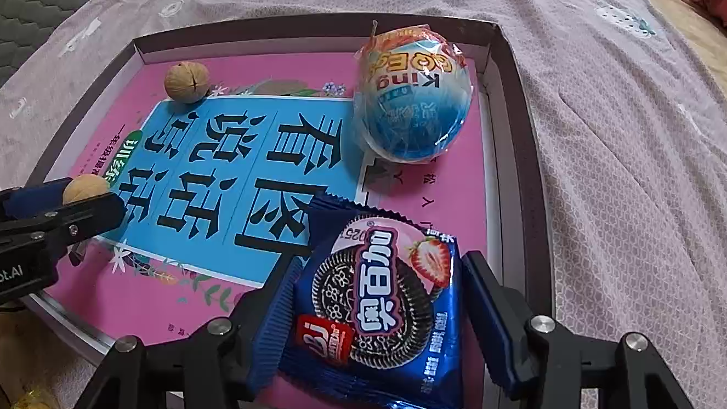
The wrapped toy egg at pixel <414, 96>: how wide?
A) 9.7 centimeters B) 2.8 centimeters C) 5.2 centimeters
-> C) 5.2 centimeters
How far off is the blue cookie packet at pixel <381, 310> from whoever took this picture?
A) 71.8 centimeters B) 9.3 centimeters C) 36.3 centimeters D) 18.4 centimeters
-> B) 9.3 centimeters
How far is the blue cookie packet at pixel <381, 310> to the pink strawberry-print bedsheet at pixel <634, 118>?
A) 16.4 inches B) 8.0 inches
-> B) 8.0 inches
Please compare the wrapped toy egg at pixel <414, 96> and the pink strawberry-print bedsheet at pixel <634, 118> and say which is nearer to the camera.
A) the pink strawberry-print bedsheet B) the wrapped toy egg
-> B) the wrapped toy egg
